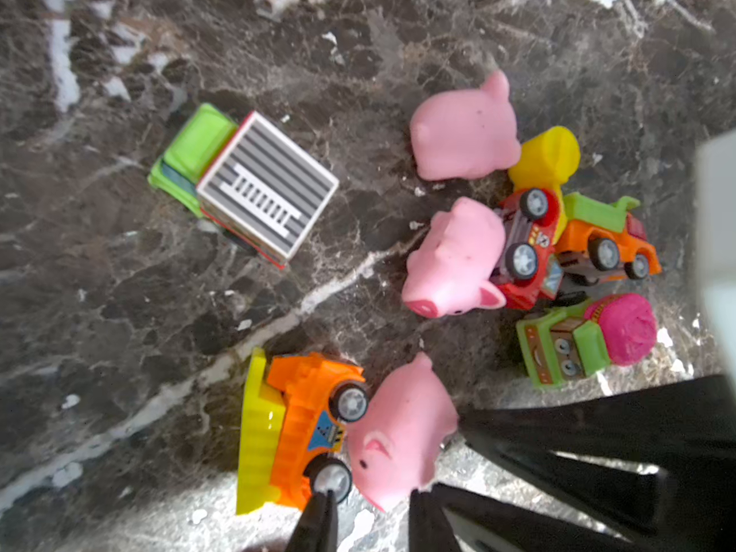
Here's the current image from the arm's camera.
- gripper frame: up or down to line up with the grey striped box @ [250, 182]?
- Up.
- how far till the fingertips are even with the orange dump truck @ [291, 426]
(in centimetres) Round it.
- 2 centimetres.
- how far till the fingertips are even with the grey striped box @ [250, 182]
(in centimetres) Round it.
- 4 centimetres.
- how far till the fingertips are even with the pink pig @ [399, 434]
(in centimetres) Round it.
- 3 centimetres.
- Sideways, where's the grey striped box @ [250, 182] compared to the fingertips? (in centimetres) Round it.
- 3 centimetres to the left.
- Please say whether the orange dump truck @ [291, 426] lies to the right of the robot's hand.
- No.
